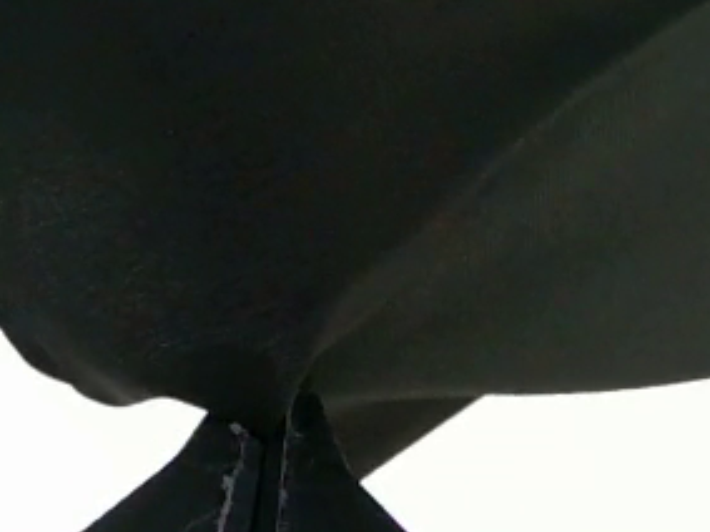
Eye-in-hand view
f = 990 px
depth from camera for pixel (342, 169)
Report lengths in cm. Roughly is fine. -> 17 cm
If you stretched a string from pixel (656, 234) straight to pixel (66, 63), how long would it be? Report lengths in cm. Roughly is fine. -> 13 cm
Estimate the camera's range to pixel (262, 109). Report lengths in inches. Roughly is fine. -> 6 in
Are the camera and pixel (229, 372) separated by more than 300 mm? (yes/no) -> No
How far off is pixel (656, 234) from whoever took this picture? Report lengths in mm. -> 214 mm
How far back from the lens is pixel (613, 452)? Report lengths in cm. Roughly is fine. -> 26 cm
